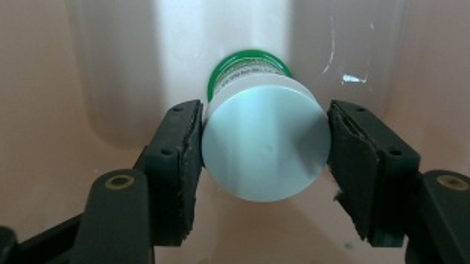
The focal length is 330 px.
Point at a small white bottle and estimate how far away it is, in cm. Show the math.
Position in the image: (265, 128)
Endpoints: (206, 119), (328, 133)
Apparent size = sqrt((328 - 206)**2 + (133 - 119)**2) = 123 px
Actual size ~ 3.1 cm
Distance = focal length * actual size / apparent size = 330 * 3.1 / 123 = 8.3 cm
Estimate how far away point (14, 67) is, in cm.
13.9
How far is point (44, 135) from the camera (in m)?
0.147
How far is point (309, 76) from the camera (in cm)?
14.9
